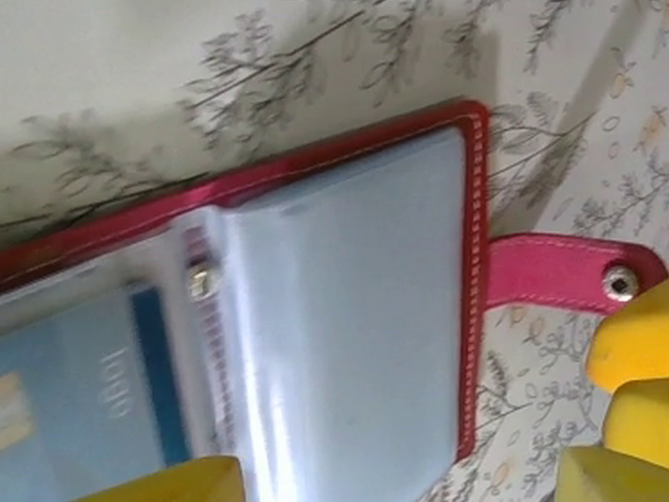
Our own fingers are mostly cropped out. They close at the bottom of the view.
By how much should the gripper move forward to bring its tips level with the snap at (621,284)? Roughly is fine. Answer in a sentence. Only counting the approach direction, the snap at (621,284) is forward of the fingertip plane by 4 inches.
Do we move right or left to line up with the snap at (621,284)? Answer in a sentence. In the photo, the snap at (621,284) is found to the right of the gripper.
